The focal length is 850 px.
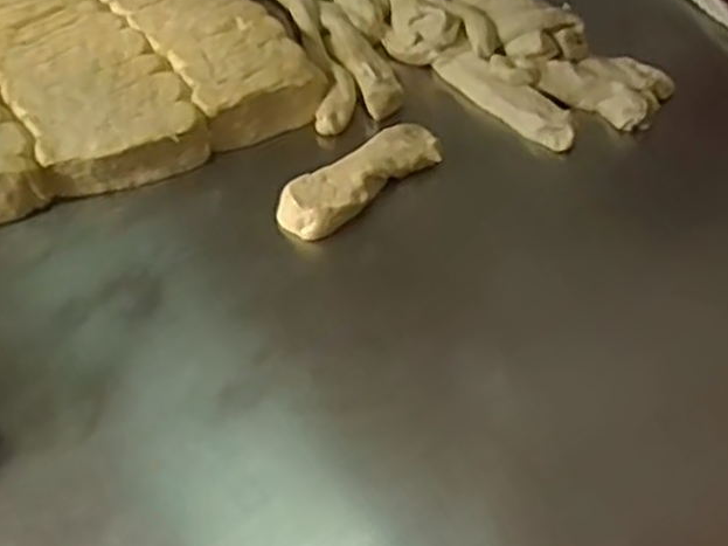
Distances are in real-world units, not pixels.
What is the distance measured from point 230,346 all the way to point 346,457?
4.72 inches

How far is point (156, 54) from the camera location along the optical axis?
73.8 centimetres

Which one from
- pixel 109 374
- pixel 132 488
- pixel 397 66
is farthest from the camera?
pixel 397 66

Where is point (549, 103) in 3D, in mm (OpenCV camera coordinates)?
(163, -147, 733)

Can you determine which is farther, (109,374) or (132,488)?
(109,374)

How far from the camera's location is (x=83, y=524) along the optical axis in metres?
0.521

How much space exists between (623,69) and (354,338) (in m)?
0.364

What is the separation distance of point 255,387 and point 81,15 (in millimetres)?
381

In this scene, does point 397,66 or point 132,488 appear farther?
point 397,66

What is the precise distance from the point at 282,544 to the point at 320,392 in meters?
0.107

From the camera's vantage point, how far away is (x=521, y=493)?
535 mm

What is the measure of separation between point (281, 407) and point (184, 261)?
0.156m

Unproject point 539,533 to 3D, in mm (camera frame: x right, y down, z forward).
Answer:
(112, 166, 523)

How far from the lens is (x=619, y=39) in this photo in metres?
0.965

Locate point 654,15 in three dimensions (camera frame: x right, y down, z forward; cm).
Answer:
(31.4, -27.6, 89.7)

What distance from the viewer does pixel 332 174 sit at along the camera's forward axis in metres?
0.677

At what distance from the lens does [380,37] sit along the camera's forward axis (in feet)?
2.641

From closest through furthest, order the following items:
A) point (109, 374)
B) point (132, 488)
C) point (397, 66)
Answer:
point (132, 488)
point (109, 374)
point (397, 66)

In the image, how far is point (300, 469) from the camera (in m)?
0.535

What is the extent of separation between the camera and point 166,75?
0.721 meters

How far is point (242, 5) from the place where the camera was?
78.6 centimetres

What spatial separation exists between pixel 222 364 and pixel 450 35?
1.217ft
